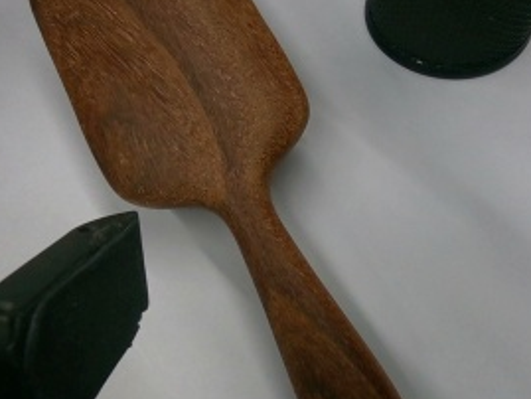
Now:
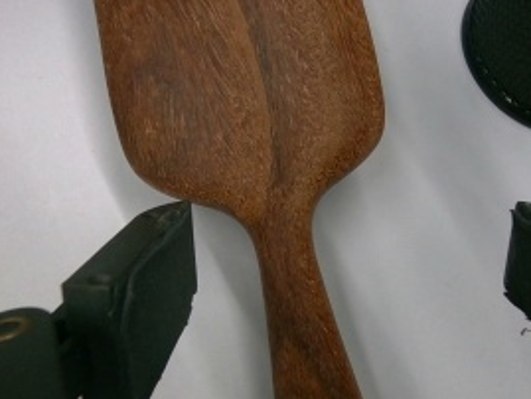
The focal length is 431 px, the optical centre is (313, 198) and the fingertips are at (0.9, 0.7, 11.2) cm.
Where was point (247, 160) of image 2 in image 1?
[201, 159]
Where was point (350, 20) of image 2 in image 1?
[256, 36]
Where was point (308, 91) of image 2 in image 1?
[235, 95]
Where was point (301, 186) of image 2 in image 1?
[249, 166]
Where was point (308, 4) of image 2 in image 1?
[220, 34]
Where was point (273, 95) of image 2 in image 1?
[208, 105]
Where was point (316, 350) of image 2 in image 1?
[298, 292]
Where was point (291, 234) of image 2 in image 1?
[252, 205]
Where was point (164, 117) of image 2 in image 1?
[132, 147]
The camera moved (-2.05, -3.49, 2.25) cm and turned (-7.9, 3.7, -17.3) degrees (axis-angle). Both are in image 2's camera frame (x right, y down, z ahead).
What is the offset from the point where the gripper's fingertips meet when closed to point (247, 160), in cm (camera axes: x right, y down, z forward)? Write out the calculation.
In image 1: (201, 159)
Lens distortion: small
Corrected for the turn = (201, 159) rotated by (7.9, -3.7, 17.3) degrees = (194, 60)
Disparity in y = 60 − 160 = -100 px
Pixels from centre = 60 − 198 = -138 px
Depth = (focal length × move down − pixels from centre × move ahead) ÷ disparity = (431 × (-3.49) − (-138) × 2.25) ÷ (-100) = (-1504.19 − (-310.5)) ÷ (-100) = -1193.69 ÷ (-100) = 11.9 cm
Right of the camera = (x − centre x) × depth ÷ focal length = (247 − 313) × 11.9 ÷ 431 = -1.8 cm
Down from the camera = (y − centre y) × depth ÷ focal length = (160 − 198) × 11.9 ÷ 431 = -1.0 cm
Offset = (right, down, depth) − fingertips = (-1.8, -1.0, 11.9) − (0.9, 0.7, 11.2) = (-2.7, -1.7, 0.7) cm
Between the fingers? maybe
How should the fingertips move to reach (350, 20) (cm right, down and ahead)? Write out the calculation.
In image 1: (256, 36)
Lens distortion: small
Corrected for the turn = (256, 36) rotated by (7.9, -3.7, 17.3) degrees = (287, -52)
Disparity in y = -52 − 20 = -72 px
Pixels from centre = -52 − 198 = -250 px
Depth = (focal length × move down − pixels from centre × move ahead) ÷ disparity = (431 × (-3.49) − (-250) × 2.25) ÷ (-72) = (-1504.19 − (-562.5)) ÷ (-72) = -941.69 ÷ (-72) = 13.1 cm
Right of the camera = (x − centre x) × depth ÷ focal length = (350 − 313) × 13.1 ÷ 431 = 1.1 cm
Down from the camera = (y − centre y) × depth ÷ focal length = (20 − 198) × 13.1 ÷ 431 = -5.4 cm
Offset = (right, down, depth) − fingertips = (1.1, -5.4, 13.1) − (0.9, 0.7, 11.2) = (0.2, -6.1, 1.9) cm
Between the fingers? no
